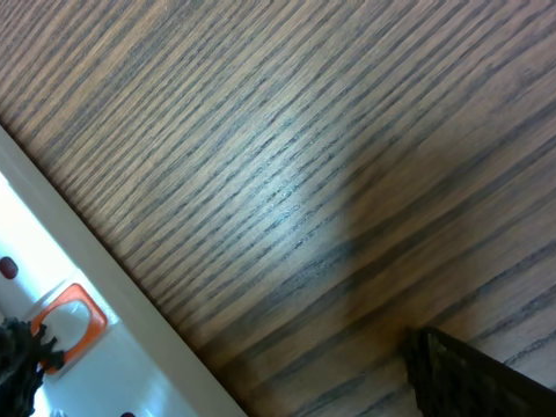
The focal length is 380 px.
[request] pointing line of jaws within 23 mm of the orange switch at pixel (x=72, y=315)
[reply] nope
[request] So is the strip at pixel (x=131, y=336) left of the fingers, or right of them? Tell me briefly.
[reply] Should be left.
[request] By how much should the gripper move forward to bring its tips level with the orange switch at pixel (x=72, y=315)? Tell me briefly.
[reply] Approx. 11 mm.
